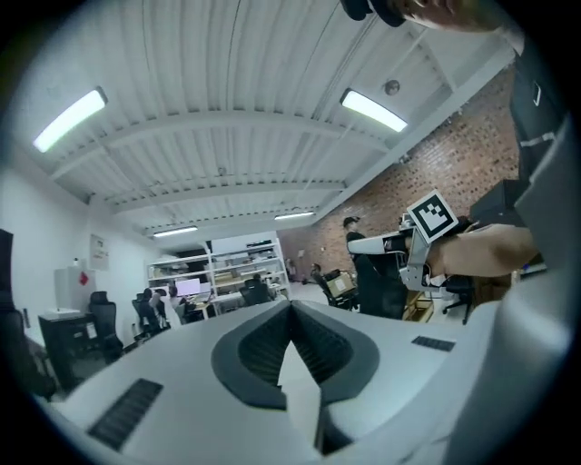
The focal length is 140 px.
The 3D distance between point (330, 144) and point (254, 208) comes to 15 ft.
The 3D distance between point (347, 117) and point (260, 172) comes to 9 ft.
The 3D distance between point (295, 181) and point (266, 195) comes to 5 ft.
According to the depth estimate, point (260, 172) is 13 ft from the camera.
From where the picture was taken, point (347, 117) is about 8 ft away.
